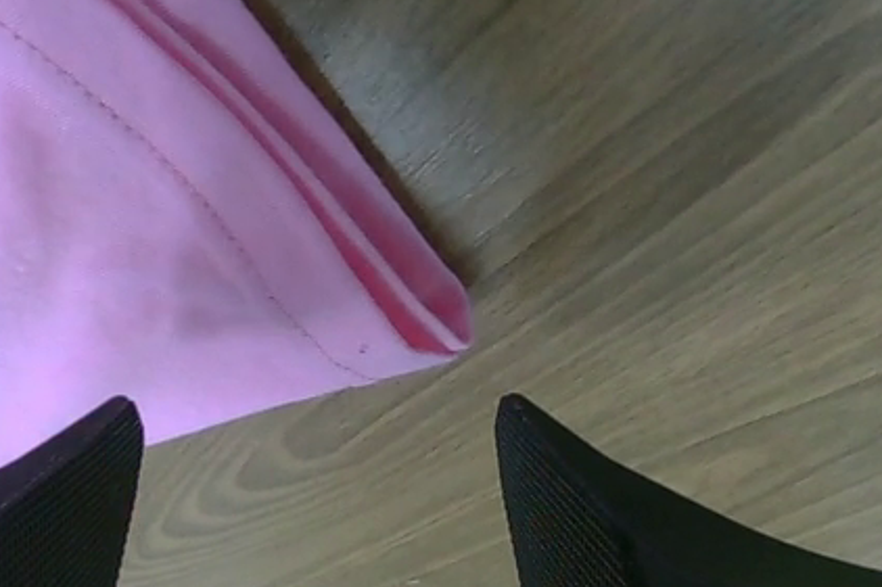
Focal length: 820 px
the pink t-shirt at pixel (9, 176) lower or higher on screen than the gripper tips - higher
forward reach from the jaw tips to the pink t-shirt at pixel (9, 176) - 1.1 inches
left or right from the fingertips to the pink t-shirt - left
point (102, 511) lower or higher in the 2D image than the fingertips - lower
